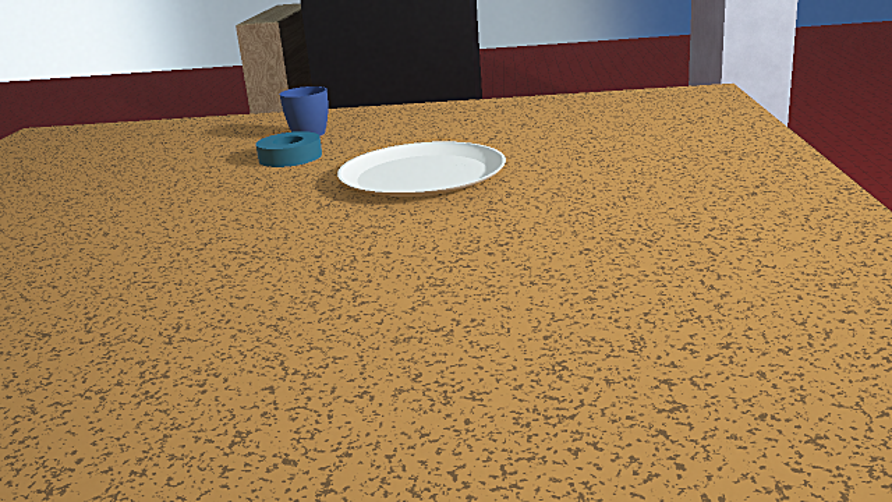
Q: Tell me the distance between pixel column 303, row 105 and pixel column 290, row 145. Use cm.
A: 9.3 centimetres.
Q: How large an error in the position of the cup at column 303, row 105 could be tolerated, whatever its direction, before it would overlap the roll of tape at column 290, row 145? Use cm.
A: 3.6 centimetres.
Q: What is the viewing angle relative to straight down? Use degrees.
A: 67 degrees.
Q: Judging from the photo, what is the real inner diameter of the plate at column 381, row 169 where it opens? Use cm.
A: 15.2 centimetres.
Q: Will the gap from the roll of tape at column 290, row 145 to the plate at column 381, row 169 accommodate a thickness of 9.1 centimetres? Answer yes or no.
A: No.
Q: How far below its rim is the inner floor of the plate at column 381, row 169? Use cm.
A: 0.9 centimetres.
